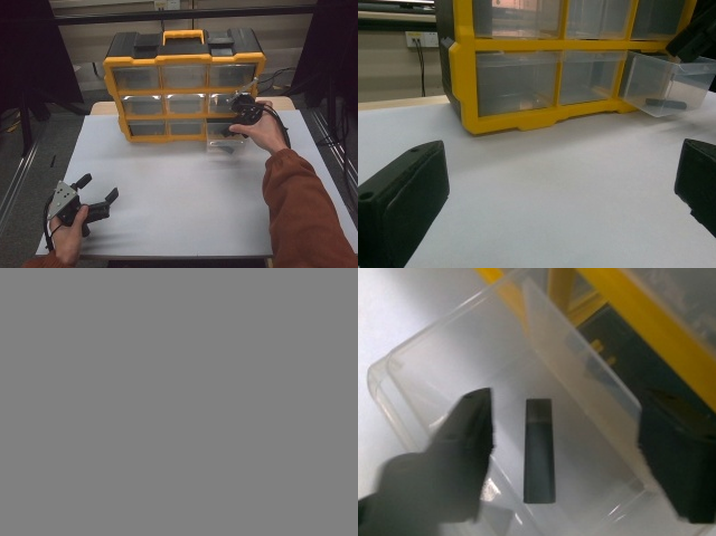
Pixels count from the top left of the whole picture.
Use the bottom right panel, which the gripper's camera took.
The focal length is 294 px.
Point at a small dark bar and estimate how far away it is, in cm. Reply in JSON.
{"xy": [538, 449], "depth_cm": 17.2}
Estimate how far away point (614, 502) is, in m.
0.19
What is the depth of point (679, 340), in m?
0.09
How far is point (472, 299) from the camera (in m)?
0.23
